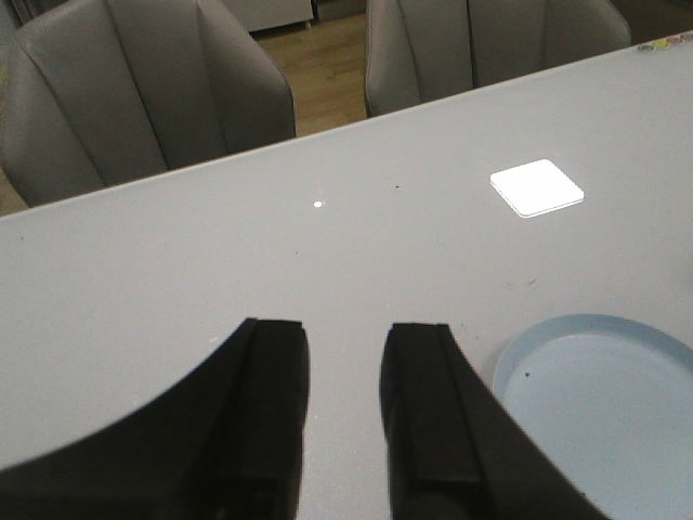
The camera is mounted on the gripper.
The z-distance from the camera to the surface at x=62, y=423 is 48.4 centimeters.
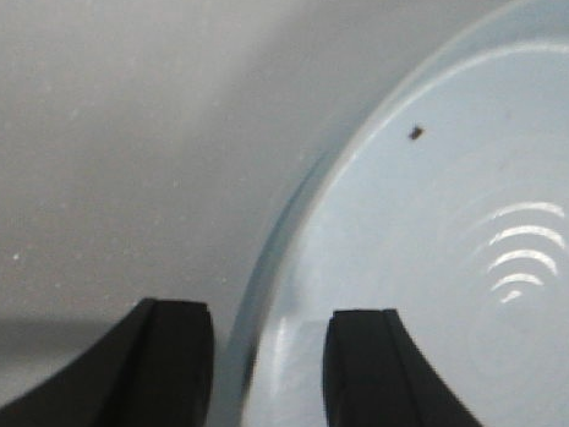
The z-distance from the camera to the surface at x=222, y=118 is 12.3 centimeters.
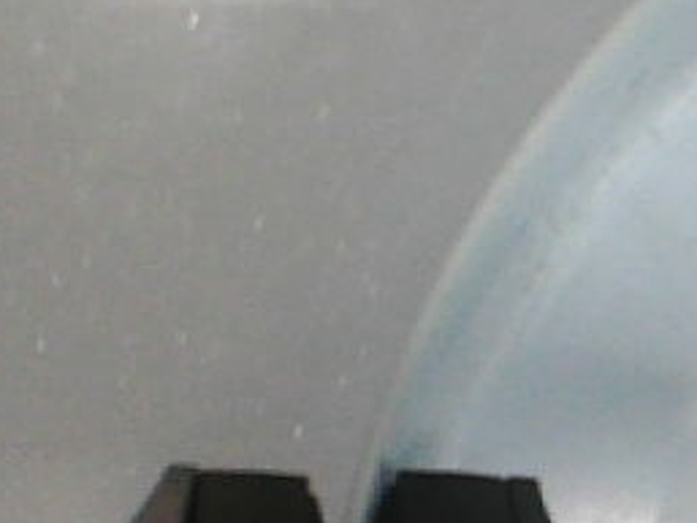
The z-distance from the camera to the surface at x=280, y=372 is 15.6 centimeters.
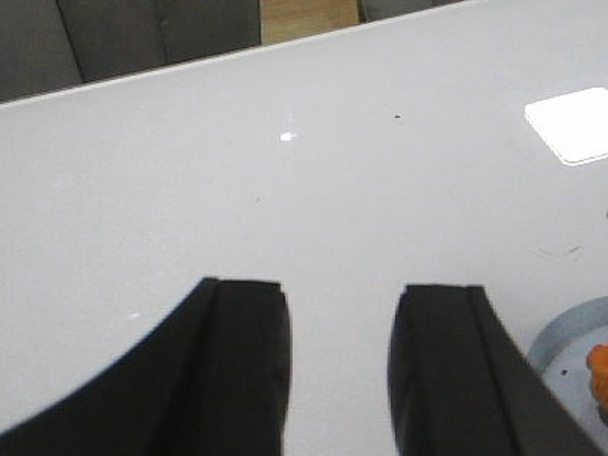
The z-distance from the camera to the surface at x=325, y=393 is 49.4 centimeters.
